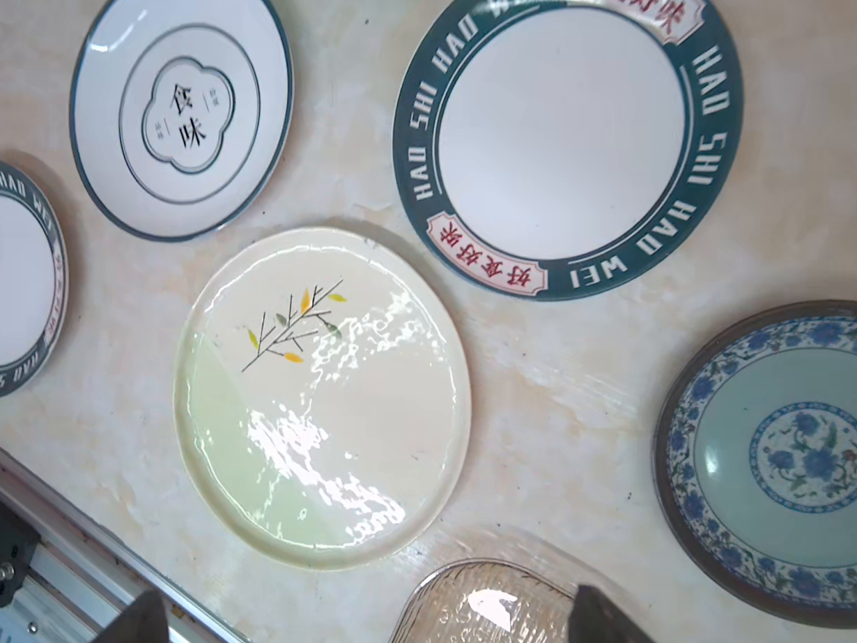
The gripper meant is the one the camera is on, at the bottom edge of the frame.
Operator: how far to the teal floral oval plate at x=841, y=437 from the fingertips
I need it in inches. Round it.
Robot: 11 in
Operator: how far to the round white plate at x=181, y=79 from the fingertips
I need it in inches. Round it.
Robot: 14 in
